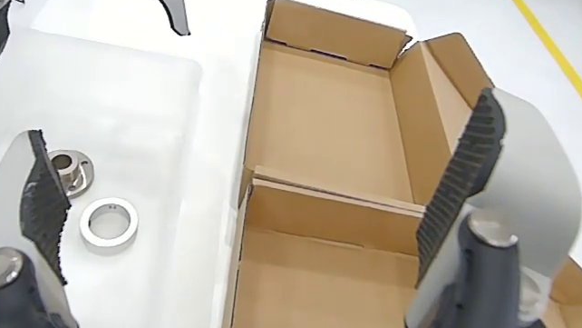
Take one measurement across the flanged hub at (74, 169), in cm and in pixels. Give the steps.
Real span ≈ 4.3 cm
Endpoints: (65, 150), (85, 190)
Apparent span = √((85 - 65)² + (190 - 150)²) = 45 px
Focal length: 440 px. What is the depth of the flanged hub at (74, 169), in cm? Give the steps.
Depth = focal length · real span / apparent span = 440 · 4.3 / 45 = 42.0 cm
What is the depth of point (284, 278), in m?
0.401
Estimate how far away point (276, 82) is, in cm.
59.4
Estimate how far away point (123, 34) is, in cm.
59.1
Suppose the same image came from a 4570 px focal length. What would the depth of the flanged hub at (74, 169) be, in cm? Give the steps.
Depth = focal length · real span / apparent span = 4570 · 4.3 / 45 = 436.7 cm
